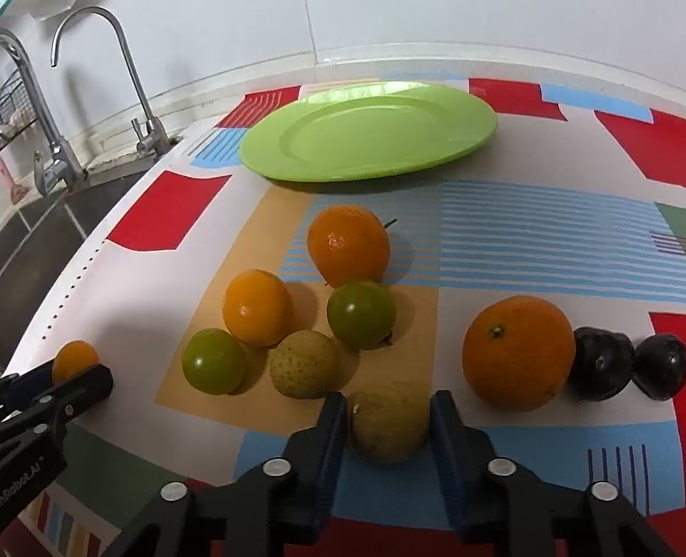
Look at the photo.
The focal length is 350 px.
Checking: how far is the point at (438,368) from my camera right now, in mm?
Somewhere near 132mm.
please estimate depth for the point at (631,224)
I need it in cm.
I'd estimate 16.7cm.
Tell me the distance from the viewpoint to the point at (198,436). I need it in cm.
It's 13.0cm away.
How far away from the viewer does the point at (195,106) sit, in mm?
The depth is 455mm.
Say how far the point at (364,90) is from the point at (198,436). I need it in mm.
Best guess: 351mm.
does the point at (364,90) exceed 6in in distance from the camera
Yes
